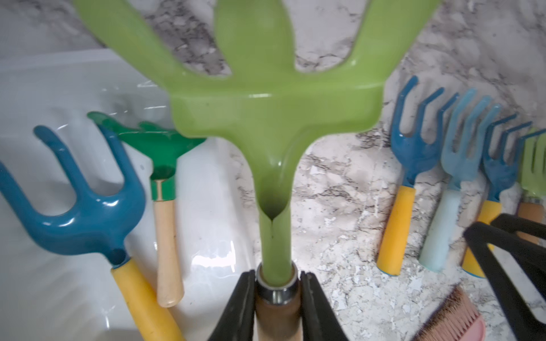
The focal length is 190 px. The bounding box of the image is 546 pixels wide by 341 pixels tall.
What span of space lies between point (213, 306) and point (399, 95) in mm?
312

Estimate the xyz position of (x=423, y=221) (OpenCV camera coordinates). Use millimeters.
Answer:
(206, 62, 265)

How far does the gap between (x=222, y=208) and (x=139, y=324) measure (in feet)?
0.374

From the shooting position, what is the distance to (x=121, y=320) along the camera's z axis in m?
0.188

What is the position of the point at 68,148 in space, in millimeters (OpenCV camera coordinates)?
(-175, -20, 162)

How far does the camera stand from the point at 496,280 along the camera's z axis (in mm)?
119

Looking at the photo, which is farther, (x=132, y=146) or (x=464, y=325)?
(x=464, y=325)

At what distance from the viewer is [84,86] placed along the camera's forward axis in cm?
15.9

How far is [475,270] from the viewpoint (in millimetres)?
269

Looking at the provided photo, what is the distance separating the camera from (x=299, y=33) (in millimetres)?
196

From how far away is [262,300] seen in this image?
0.259 ft

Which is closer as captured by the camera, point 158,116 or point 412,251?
point 158,116

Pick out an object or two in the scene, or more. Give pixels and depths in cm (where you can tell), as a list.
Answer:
- yellow handle (147, 303): 16.7 cm
- light-green hand rake (274, 118)
- pale wooden handle (167, 250): 17.3 cm

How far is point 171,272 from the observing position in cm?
17.2

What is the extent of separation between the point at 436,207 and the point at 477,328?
8.37 inches

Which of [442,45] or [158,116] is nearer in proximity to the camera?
[158,116]

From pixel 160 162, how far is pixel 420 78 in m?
0.310

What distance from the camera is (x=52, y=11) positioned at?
5.88 inches
